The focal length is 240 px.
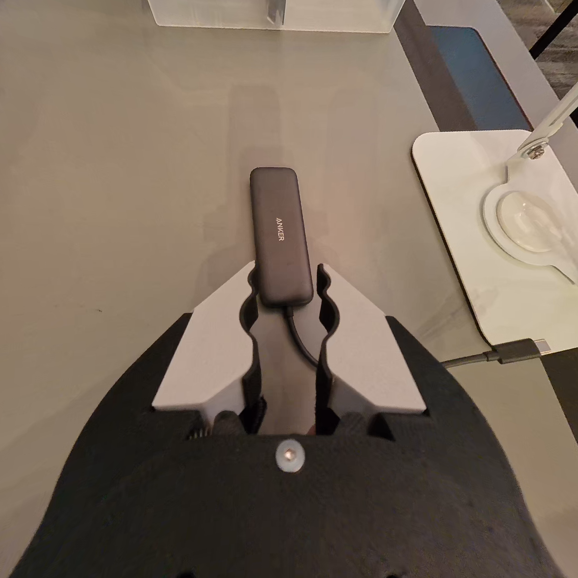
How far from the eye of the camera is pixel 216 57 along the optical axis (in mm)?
249

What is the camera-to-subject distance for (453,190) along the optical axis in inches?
9.11

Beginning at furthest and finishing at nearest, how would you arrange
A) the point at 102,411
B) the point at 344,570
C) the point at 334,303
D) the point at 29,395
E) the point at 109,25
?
the point at 109,25 → the point at 29,395 → the point at 334,303 → the point at 102,411 → the point at 344,570

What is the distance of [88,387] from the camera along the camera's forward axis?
0.502ft

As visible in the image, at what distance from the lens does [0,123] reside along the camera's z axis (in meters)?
0.198

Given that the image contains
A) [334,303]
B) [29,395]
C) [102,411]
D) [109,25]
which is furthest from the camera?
[109,25]

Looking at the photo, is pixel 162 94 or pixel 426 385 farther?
pixel 162 94

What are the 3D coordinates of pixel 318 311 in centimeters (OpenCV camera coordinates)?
(2.2, 1.7, 18.6)

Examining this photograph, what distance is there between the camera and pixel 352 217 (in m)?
0.214

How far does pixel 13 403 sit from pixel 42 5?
36.9 centimetres

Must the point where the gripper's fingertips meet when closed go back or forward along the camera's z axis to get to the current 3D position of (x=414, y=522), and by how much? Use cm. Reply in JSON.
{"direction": "back", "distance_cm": 11.1}

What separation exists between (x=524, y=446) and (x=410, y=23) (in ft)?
1.539

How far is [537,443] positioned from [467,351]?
7.6cm

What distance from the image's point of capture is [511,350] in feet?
0.506

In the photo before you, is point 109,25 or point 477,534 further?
point 109,25

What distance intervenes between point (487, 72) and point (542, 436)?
396 mm

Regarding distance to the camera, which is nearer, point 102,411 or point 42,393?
point 102,411

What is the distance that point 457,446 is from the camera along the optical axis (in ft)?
0.181

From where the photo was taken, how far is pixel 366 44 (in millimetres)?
284

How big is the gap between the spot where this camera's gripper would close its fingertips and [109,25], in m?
0.321

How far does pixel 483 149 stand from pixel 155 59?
1.127 ft

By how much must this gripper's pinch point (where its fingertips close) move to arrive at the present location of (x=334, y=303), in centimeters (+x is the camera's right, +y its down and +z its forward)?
(1.8, 2.1, -5.3)

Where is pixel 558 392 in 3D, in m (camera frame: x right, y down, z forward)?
(0.210, 0.081, 0.189)

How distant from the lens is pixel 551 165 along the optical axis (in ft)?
0.840

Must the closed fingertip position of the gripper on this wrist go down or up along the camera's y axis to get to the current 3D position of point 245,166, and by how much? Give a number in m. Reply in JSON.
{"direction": "up", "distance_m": 0.094}

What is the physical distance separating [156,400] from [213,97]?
0.902 ft

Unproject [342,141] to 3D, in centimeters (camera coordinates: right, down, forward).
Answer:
(5.3, -14.4, 23.8)
